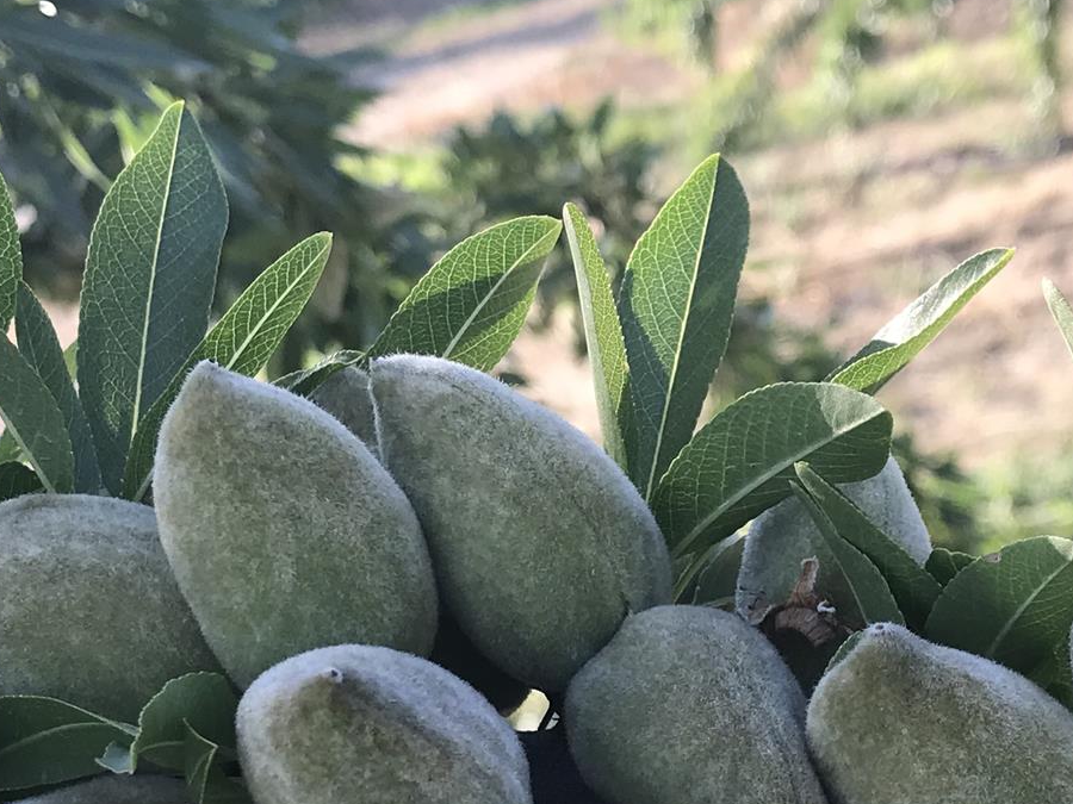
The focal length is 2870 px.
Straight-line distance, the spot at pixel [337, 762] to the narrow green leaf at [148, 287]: 2.9 inches.
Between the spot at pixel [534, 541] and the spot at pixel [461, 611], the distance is 0.4 inches.
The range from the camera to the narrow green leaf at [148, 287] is 11.6 inches.
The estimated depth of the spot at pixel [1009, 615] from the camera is 10.4 inches.
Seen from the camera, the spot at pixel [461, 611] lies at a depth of 10.8 inches.
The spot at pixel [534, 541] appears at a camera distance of 10.6 inches.
